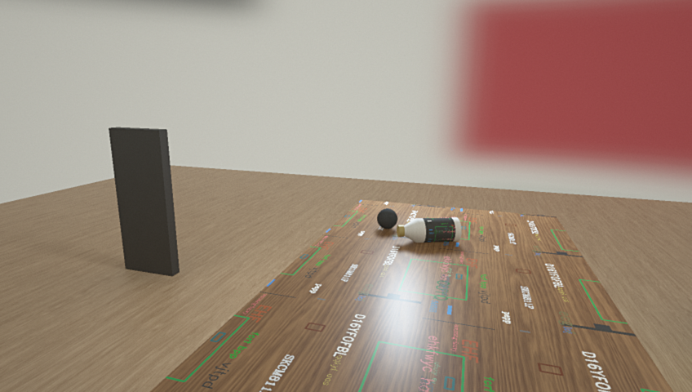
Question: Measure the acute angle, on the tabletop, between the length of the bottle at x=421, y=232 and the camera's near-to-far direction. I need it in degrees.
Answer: 83°

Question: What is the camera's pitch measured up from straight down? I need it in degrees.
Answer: 76°

